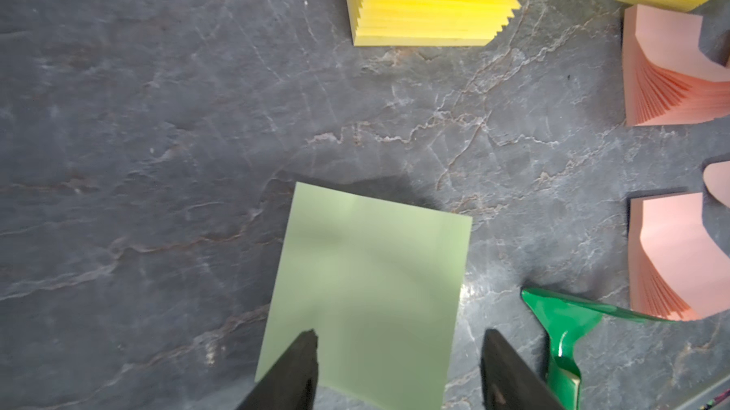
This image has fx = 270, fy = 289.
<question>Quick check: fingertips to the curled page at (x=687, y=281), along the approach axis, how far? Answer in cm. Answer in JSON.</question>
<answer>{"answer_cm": 7.2}</answer>
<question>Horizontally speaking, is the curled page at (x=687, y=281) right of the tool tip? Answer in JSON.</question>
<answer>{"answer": true}</answer>
